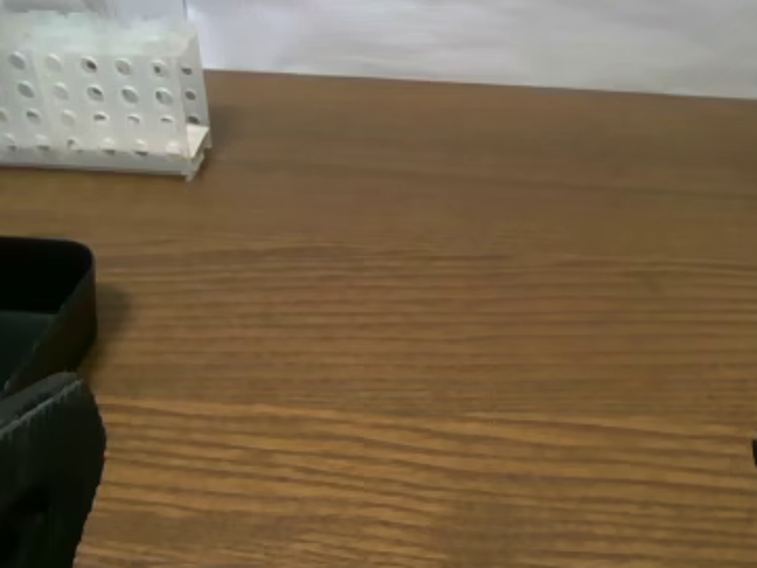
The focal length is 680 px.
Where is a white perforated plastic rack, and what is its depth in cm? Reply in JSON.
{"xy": [44, 88], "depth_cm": 43.4}
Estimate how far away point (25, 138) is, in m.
0.45
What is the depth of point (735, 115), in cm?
59.8
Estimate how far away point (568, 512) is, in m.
0.27
